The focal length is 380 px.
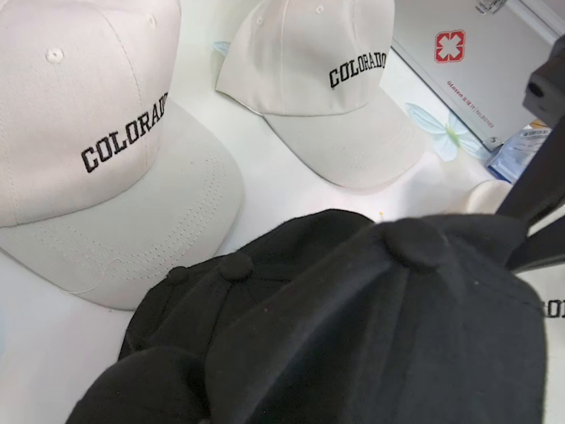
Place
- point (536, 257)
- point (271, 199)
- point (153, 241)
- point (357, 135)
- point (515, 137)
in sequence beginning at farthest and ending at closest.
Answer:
point (515, 137), point (357, 135), point (271, 199), point (153, 241), point (536, 257)

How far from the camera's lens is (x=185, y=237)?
26.9 cm

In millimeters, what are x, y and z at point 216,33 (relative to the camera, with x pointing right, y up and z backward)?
(-75, 183, -418)

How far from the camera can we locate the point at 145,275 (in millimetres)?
244

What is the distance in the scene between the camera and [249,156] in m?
0.350

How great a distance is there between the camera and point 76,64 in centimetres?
19.9

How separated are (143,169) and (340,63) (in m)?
0.224

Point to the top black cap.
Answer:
(367, 369)

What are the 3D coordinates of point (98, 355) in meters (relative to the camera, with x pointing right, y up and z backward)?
(-0.114, -0.083, -0.216)

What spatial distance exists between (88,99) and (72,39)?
31mm

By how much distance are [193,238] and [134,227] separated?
0.142 feet

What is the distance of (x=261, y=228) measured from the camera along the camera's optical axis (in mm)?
315

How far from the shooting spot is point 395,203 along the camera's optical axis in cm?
40.2

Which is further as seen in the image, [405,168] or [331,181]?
[405,168]

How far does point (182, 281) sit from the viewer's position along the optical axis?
22.0 centimetres

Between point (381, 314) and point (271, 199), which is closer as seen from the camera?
point (381, 314)

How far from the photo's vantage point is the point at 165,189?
0.280 m

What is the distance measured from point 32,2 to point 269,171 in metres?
0.213
